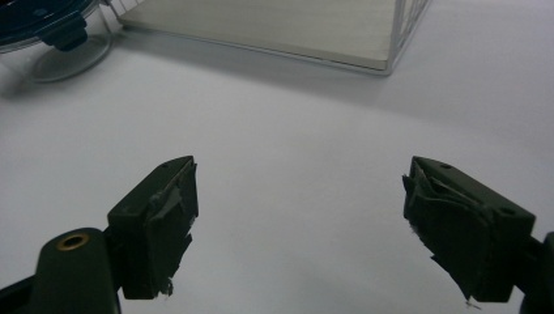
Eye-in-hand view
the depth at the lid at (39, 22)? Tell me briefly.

Somewhere near 30.3 cm.

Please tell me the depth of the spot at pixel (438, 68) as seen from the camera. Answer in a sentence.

I'd say 24.9 cm.

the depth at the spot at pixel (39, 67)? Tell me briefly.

Somewhere near 37.4 cm.

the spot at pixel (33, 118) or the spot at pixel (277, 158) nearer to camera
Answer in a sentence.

That's the spot at pixel (277, 158).

